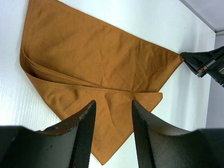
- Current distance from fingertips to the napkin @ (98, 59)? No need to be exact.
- 161 mm
